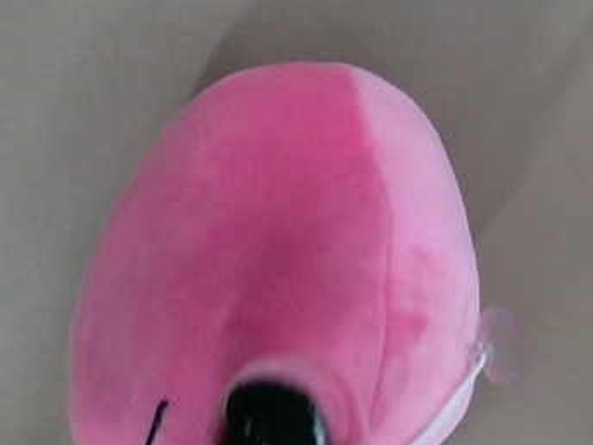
Input: Let me know the depth of the plush at (283, 330). Measure in inches. Leave out the unit.
Output: 7.2
Input: When you look at this picture and think about how far things are from the camera, which would you say is nearer, the point at (497, 414) or the point at (192, 37)?
Output: point at (192, 37)
Input: depth of the point at (349, 92)
Measure in inches. Leave out the unit.
Output: 8.7
